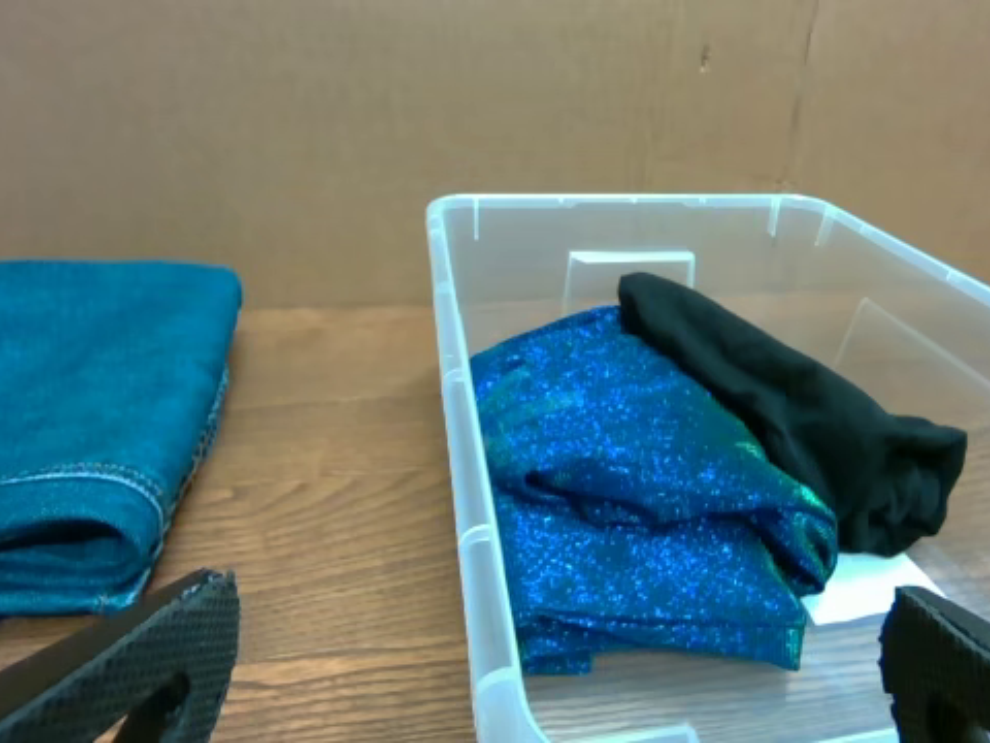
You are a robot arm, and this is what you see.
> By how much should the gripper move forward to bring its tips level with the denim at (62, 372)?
approx. 10.3 in
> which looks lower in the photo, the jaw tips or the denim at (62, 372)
the jaw tips
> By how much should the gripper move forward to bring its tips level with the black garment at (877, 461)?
approx. 7.3 in
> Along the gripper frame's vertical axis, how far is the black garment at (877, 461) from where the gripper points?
down by 3.8 in
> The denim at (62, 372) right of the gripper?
nope
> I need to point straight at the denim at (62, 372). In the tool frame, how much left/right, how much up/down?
left by 10.9 in, down by 3.6 in
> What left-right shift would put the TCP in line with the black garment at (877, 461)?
right by 5.7 in
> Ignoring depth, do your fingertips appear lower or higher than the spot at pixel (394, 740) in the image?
higher
